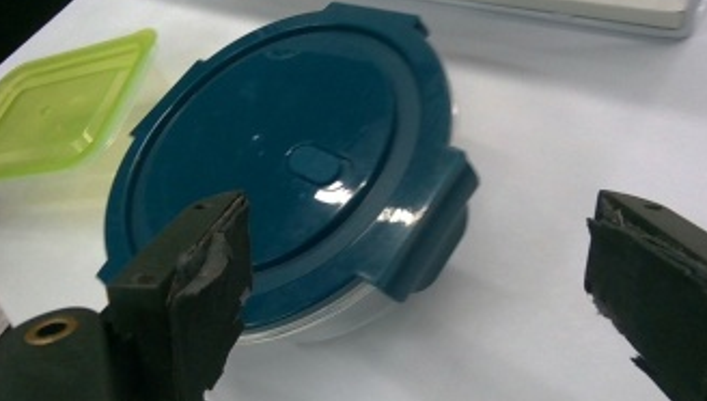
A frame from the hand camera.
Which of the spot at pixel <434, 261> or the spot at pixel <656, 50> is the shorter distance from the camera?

the spot at pixel <434, 261>

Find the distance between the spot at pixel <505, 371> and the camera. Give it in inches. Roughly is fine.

roughly 7 inches

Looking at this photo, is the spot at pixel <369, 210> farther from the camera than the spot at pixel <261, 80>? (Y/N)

N

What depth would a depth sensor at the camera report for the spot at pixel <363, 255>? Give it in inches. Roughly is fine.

roughly 5 inches

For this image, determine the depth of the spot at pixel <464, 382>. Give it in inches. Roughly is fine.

roughly 7 inches

